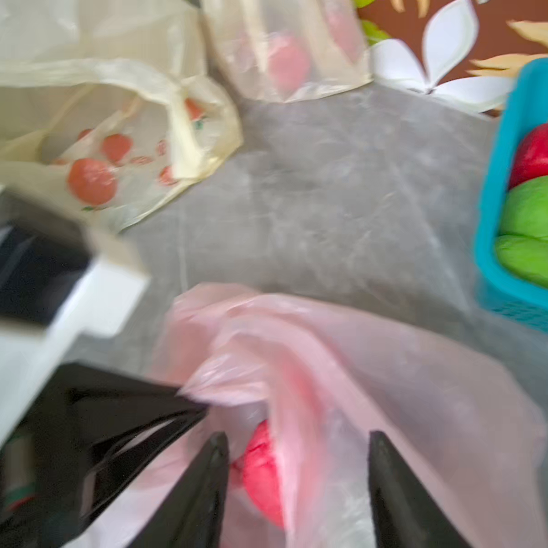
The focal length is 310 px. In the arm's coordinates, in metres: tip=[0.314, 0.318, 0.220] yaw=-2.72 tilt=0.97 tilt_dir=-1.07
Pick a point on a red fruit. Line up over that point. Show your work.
Red fruit: at (92, 183)
Where the gripper would land: (314, 451)
Error right in the picture ≈ -0.289 m
Error up in the picture ≈ 0.283 m
Picture right, in the arm's axes = (cos(yaw), sin(yaw)) = (cos(-2.72), sin(-2.72)) = (-0.912, -0.409)
Picture up, in the arm's axes = (-sin(yaw), cos(yaw)) = (0.409, -0.912)
Move = error right · picture right + error up · picture up = -0.289 · (-0.912, -0.409) + 0.283 · (0.409, -0.912) = (0.379, -0.140) m
New position = tip + move = (0.314, 0.318) + (0.379, -0.140) = (0.693, 0.178) m
Length of the move = √(0.379² + (-0.140)²) = 0.404 m
Lined up before the move (within 0.02 m)? 0.404 ≥ 0.02, so no
